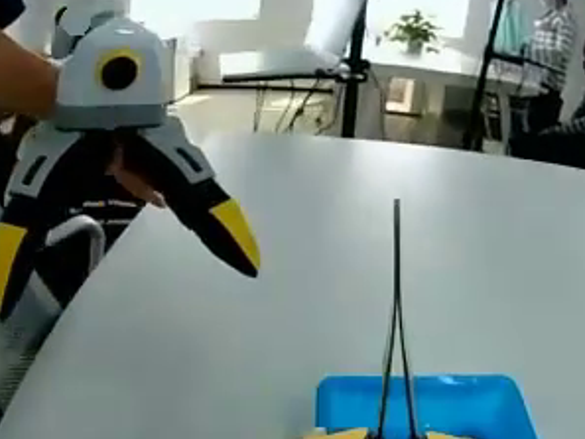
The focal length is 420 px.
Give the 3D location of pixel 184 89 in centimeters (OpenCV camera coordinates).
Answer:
(-119.9, -135.7, 418.8)

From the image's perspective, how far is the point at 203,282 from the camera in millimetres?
390

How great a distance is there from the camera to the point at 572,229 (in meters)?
0.49

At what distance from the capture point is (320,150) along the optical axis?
721 mm

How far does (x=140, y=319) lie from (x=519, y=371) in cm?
32.2

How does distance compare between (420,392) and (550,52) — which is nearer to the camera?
(420,392)

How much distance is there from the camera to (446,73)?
202.1 cm

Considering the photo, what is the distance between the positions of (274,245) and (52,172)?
0.27m

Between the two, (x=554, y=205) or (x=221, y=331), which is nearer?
(x=221, y=331)

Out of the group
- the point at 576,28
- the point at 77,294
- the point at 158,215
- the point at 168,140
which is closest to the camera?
the point at 168,140

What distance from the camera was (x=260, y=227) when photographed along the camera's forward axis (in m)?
0.48

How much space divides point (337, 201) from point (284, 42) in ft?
13.30

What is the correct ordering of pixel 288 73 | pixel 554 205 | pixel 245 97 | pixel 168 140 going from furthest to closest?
pixel 245 97 → pixel 288 73 → pixel 554 205 → pixel 168 140

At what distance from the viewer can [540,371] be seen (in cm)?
27.8

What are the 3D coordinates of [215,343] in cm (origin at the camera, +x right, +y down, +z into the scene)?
(-6.5, 9.7, 32.1)

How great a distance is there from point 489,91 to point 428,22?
119.7 centimetres

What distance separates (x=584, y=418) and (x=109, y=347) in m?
0.38

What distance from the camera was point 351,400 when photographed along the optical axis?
8.78 inches

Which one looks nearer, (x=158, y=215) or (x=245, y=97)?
(x=158, y=215)

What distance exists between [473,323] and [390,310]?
0.08m

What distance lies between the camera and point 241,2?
13.139 ft

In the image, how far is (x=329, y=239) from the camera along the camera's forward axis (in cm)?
46.3

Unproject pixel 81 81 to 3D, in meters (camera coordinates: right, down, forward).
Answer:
(-0.132, -0.082, 0.220)
